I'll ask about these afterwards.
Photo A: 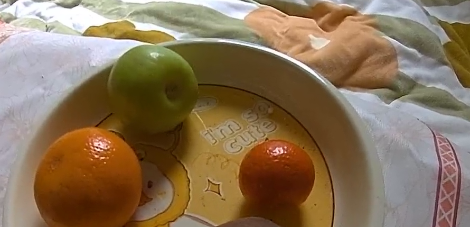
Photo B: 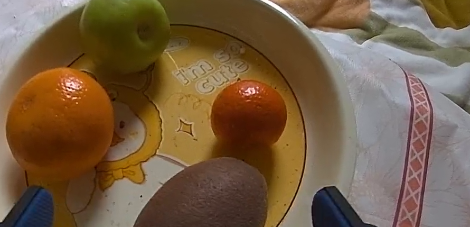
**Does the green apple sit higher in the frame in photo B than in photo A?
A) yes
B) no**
A) yes

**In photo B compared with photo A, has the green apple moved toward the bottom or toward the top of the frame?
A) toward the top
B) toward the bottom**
A) toward the top

